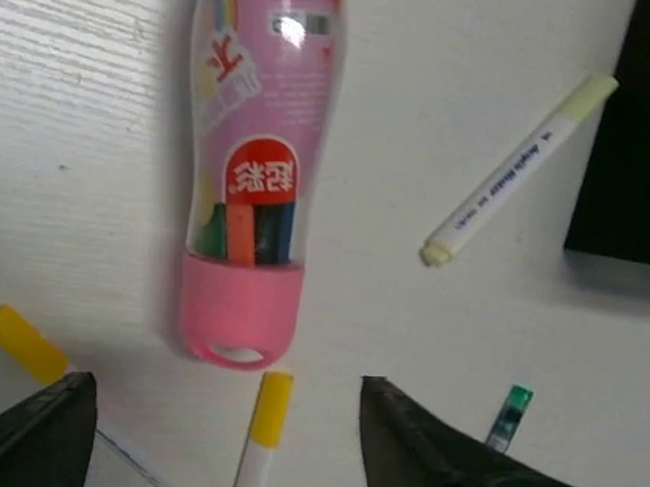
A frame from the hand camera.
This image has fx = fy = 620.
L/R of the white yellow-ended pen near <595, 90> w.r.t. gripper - Right
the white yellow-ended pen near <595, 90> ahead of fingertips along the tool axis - 183 millimetres
